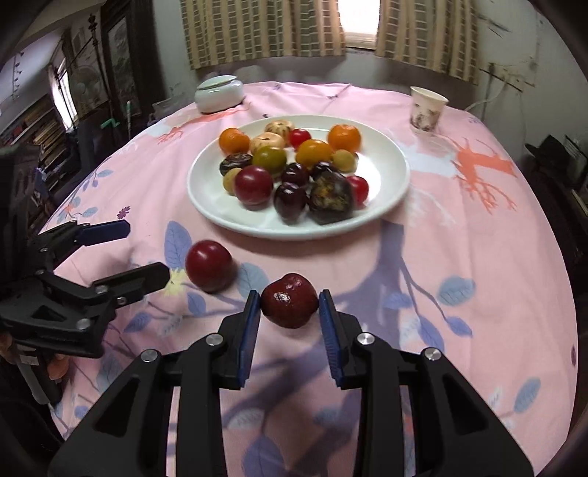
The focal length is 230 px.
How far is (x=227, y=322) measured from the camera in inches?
3.64

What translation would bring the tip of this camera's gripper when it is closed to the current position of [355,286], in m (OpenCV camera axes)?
(0.049, 0.000, 0.037)

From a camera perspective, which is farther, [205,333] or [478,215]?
[478,215]

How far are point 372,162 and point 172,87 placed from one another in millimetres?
1710

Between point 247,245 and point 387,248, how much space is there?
126 mm

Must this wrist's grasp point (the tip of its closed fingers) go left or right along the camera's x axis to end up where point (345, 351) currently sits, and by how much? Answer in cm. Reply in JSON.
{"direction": "right", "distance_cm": 1.8}

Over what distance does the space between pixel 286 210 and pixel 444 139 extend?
351mm

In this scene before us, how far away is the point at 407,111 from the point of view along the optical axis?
1.337 feet

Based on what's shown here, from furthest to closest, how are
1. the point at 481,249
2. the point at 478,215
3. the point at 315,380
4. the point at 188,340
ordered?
1. the point at 478,215
2. the point at 481,249
3. the point at 188,340
4. the point at 315,380

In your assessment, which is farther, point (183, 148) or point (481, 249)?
point (183, 148)

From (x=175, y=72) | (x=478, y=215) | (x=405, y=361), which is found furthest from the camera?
(x=175, y=72)

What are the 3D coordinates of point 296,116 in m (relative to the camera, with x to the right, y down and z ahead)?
(0.008, -0.196, 0.322)

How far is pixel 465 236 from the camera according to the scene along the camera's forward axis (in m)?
0.180

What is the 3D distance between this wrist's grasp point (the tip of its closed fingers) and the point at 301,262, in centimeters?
6.0

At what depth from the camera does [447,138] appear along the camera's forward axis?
31.7 centimetres

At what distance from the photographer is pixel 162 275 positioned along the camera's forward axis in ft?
0.407

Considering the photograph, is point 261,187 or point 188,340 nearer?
point 188,340

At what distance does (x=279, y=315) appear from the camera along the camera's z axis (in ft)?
0.390

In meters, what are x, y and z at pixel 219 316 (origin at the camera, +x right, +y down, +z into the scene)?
(-0.055, 0.058, 0.159)

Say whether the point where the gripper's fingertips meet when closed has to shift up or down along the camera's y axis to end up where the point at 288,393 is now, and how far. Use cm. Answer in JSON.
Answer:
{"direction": "down", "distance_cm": 6.2}

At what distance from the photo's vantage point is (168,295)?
0.171 meters

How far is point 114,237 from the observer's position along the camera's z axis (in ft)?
0.562

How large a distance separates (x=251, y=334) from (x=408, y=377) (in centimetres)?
6.6

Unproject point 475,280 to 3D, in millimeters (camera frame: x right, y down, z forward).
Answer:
(165, 37, 150)

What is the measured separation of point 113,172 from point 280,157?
0.383 meters

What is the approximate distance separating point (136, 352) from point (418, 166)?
37.7 centimetres

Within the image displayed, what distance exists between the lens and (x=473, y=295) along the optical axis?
142 millimetres
